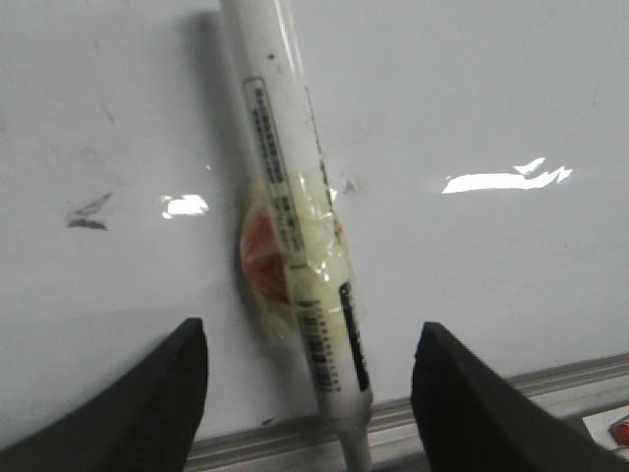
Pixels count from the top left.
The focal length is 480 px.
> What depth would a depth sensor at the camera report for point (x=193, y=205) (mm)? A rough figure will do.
131 millimeters
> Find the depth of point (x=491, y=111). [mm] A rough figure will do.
161 millimeters
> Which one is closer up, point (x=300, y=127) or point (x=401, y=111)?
Point (x=300, y=127)
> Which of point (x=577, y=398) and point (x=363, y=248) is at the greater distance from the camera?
Point (x=577, y=398)
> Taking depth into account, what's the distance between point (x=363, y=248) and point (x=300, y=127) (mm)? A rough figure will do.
52 millimeters
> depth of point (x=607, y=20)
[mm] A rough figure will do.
173 millimeters
